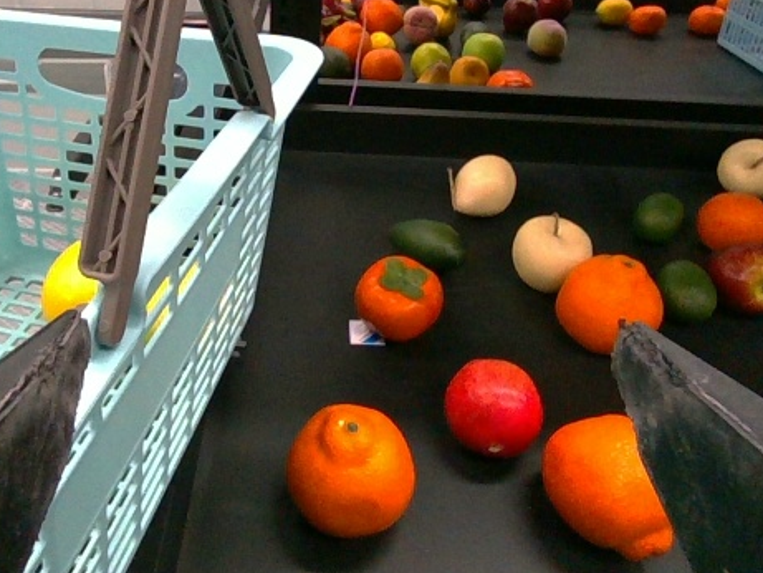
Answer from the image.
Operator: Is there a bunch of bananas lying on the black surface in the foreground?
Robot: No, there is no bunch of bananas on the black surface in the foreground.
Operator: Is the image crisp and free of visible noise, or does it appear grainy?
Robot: The image appears somewhat grainy.
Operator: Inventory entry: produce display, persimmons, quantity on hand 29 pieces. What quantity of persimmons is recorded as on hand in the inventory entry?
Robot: The inventory entry records 29 pieces on hand.
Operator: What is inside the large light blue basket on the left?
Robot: A yellow object is inside the large light blue basket.
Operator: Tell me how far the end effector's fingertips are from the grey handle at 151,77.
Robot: Measured at the fingertips, my distance to the grey handle at 151,77 is 11 centimetres.
